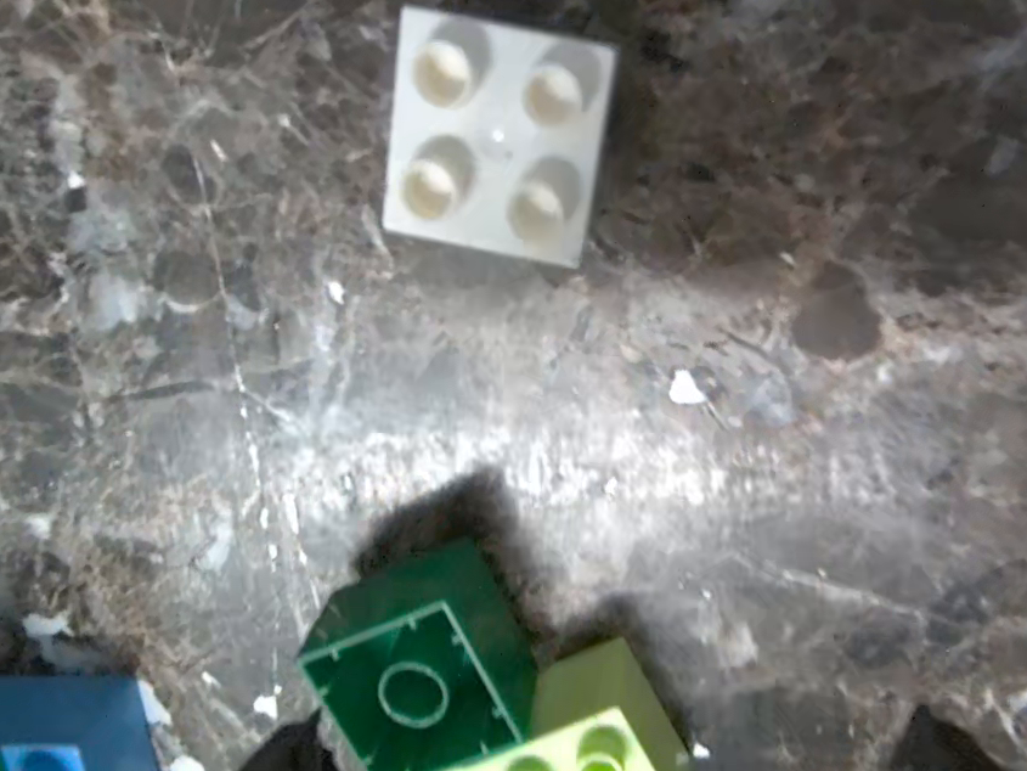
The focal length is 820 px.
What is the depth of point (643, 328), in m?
0.15
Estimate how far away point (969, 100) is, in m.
0.14
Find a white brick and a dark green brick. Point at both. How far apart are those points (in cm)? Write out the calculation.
White brick: at (500, 135), depth ~ 12.3 cm
Dark green brick: at (421, 682), depth ~ 15.4 cm
Difference in the image plane ~ 9.3 cm
Depth difference = 15.4 - 12.3 = 3.1 cm
Distance = sqrt(difference in the image plane**2 + depth difference**2) = sqrt(9.3**2 + 3.1**2) = 9.8 cm
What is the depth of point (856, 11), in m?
0.13
